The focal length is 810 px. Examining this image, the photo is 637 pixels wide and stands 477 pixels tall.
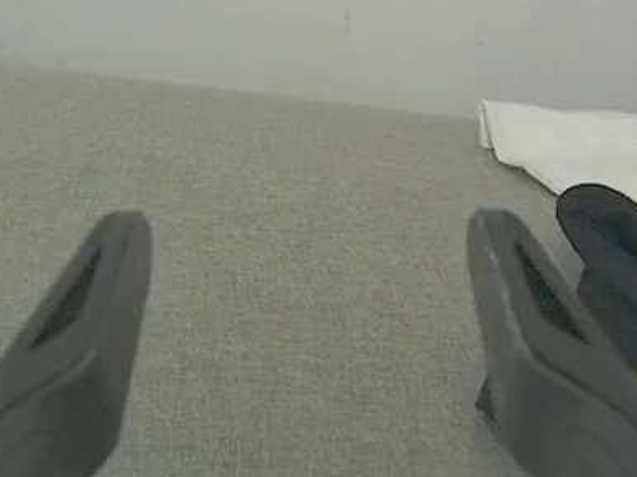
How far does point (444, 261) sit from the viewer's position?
34.1 cm

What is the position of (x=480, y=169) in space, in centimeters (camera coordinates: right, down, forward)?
(8.3, -3.6, 42.3)

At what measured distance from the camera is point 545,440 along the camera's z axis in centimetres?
8.2

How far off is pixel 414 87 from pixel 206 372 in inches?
16.74

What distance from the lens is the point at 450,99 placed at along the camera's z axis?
657 millimetres

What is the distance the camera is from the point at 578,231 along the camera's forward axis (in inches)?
13.01

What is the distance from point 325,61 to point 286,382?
1.297 feet

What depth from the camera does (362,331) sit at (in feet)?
0.973

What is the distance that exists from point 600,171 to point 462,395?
0.191 meters

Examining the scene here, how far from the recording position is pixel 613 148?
433mm

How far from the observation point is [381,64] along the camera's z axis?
2.065 ft

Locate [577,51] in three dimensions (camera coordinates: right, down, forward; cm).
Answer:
(20.8, -15.0, 64.1)

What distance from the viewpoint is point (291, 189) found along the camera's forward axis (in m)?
0.367

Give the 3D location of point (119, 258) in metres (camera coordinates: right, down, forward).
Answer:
(-0.023, 0.002, 0.096)

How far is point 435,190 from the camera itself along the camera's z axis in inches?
15.48

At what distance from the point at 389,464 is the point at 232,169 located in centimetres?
16.7

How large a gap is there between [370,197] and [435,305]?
0.249 ft
